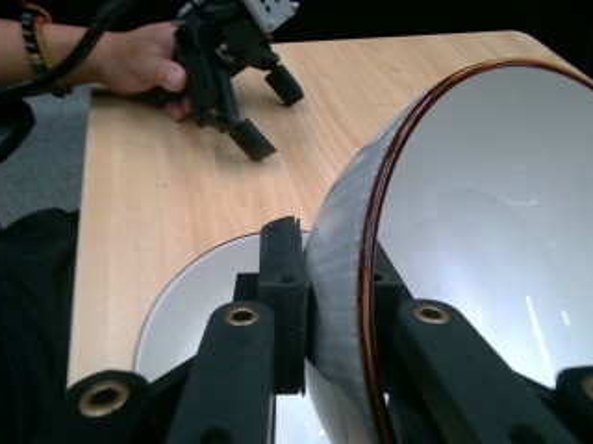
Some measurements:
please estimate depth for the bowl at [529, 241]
That's 14.2cm.
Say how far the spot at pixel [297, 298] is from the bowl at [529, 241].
Roughly 10.3cm.
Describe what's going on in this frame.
A black gripper is holding a bowl by its brown rim, with another round white dish beneath it on a light wood table. At the upper left, a person's hand is on a second black gripper-like device.
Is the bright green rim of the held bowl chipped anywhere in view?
The rim is brown, not green, with no obvious chips.
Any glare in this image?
Yes, there are bright light reflections on the glossy white inside of the bowl.
